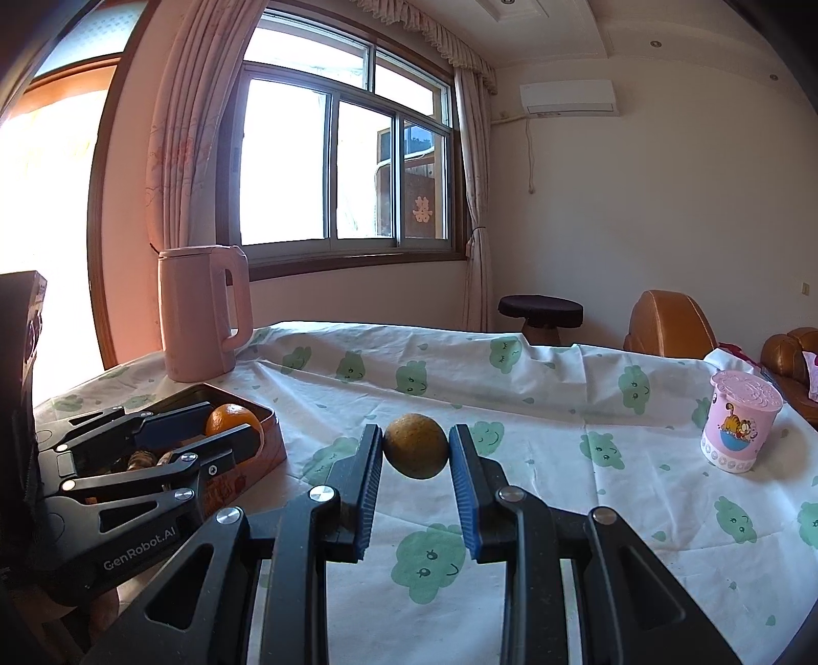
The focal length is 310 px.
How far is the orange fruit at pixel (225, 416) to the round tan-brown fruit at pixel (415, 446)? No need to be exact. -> Close to 12 cm.
